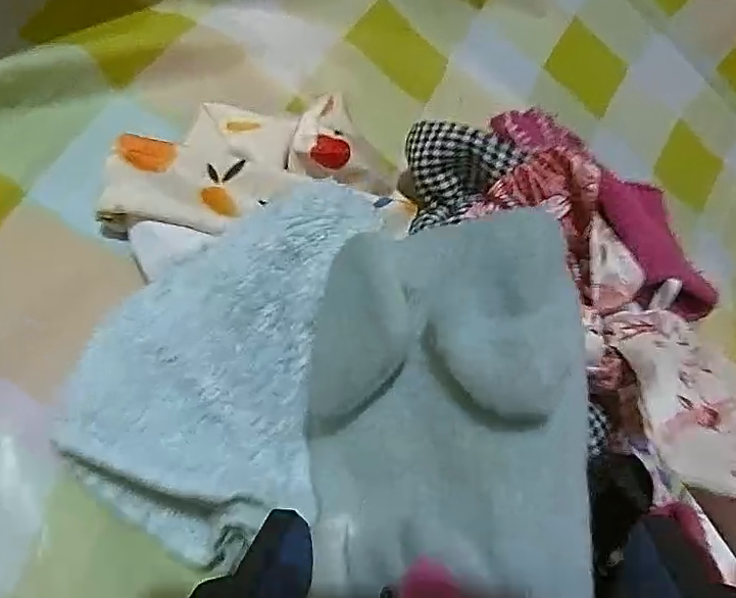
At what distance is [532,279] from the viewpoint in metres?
0.13

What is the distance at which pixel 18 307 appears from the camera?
6.41 inches

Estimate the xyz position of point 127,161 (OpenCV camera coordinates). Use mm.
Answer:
(-76, -43, 185)

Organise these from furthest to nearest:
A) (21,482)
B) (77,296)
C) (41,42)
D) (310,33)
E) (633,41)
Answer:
(633,41)
(310,33)
(41,42)
(77,296)
(21,482)

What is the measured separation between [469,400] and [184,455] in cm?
7.0

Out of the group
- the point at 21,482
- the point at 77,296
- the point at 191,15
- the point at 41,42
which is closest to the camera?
the point at 21,482

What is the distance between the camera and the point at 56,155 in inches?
7.42

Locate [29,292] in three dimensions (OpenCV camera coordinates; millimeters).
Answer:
(-100, -4, 166)

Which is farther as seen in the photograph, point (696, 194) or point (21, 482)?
point (696, 194)

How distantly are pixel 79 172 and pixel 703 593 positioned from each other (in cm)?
20.5

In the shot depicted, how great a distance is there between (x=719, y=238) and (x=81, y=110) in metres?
0.44

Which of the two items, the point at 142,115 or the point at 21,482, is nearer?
the point at 21,482

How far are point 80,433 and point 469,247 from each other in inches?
4.10

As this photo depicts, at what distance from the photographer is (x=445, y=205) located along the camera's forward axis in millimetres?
232

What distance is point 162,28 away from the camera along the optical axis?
229 millimetres

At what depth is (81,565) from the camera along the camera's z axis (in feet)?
0.46

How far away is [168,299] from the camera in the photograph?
15.7 centimetres

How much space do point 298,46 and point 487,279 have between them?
0.19 metres

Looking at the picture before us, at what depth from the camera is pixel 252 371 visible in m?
0.16

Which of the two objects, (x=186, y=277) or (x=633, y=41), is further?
(x=633, y=41)

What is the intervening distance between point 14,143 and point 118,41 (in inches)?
2.30

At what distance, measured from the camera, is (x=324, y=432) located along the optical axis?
0.15 m

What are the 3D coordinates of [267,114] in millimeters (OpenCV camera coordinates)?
(-42, -74, 246)
